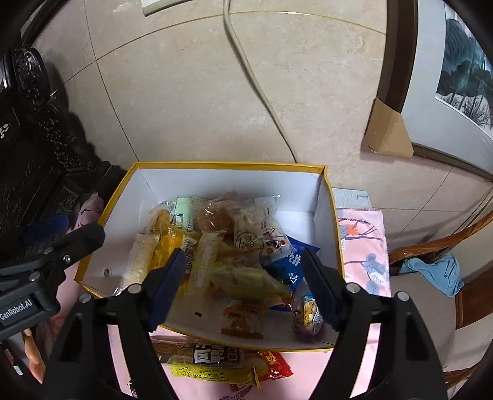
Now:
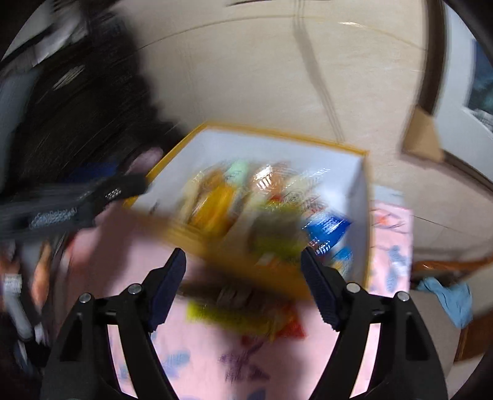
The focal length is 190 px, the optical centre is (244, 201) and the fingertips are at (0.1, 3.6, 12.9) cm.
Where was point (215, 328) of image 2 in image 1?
[202, 383]
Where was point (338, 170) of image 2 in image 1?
[295, 189]
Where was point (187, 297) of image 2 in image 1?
[167, 356]
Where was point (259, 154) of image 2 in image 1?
[202, 188]
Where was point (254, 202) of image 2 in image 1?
[207, 245]
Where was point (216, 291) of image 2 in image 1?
[191, 348]
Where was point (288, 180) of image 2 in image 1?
[240, 215]
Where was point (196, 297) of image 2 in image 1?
[175, 355]
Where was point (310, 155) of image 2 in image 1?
[260, 180]
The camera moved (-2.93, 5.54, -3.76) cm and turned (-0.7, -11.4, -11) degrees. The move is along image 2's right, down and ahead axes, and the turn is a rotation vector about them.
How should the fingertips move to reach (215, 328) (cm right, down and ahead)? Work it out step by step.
Same point in image 1: (202, 383)
Lens distortion: too large to triangulate
Depth ~ 22.9 cm
Right of the camera ~ -4.2 cm
Down from the camera ~ 18.5 cm
Offset = (right, down, depth) - fingertips = (-4.2, 18.5, 22.9) - (0.1, 3.6, 12.9) = (-4.3, 14.9, 10.0) cm
Would the fingertips close on that exact spot? no
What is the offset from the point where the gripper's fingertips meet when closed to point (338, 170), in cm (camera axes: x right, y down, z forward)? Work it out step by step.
Same point in image 1: (295, 189)
Lens distortion: too large to triangulate
Depth ~ 31.0 cm
Right of the camera ~ 17.0 cm
Down from the camera ~ -5.6 cm
Offset = (right, down, depth) - fingertips = (17.0, -5.6, 31.0) - (0.1, 3.6, 12.9) = (16.9, -9.2, 18.1) cm
Would the fingertips close on that exact spot? no
